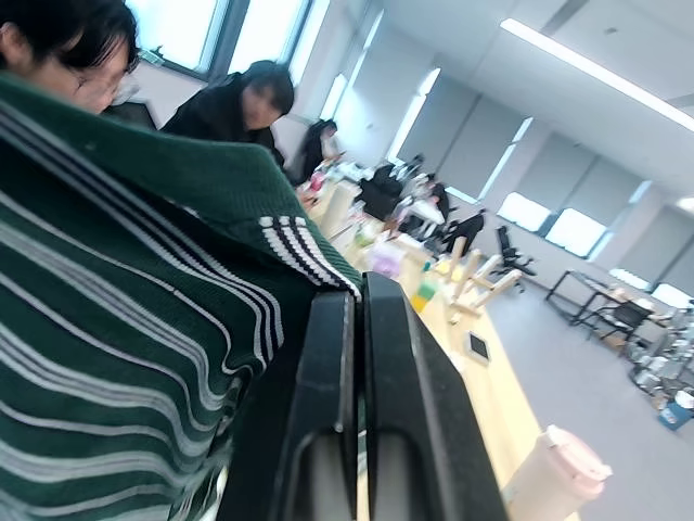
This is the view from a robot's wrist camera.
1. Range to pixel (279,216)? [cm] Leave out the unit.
8
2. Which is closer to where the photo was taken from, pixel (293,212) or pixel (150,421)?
pixel (293,212)
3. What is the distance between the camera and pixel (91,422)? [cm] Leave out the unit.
9
